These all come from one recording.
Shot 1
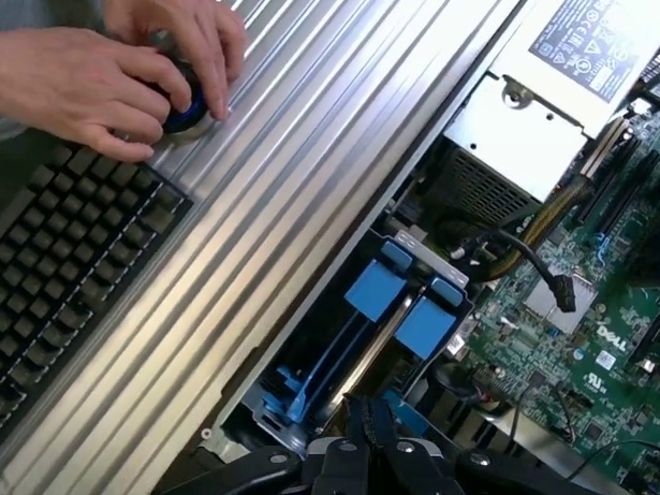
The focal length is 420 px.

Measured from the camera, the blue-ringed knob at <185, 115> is 37.3 centimeters away.
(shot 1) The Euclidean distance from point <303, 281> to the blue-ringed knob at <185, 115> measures 18.1 centimeters.
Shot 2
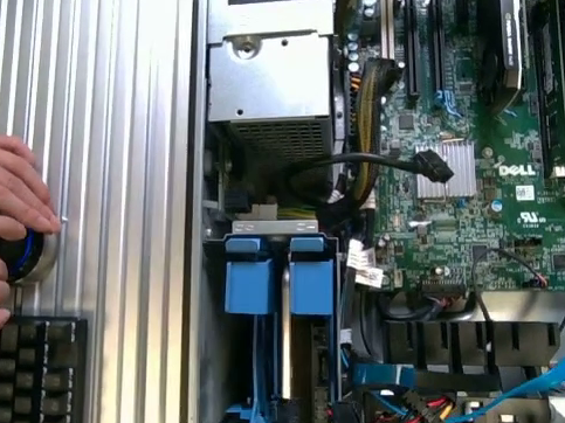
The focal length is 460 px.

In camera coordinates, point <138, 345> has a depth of 39.6 centimeters.
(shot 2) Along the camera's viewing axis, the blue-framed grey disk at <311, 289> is 22.9 centimeters out.
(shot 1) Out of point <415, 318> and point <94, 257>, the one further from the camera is point <94, 257>.
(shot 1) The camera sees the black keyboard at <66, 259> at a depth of 35.6 centimeters.
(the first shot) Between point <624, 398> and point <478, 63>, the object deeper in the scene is point <624, 398>.
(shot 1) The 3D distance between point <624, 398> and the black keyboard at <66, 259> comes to 47.7 centimeters.
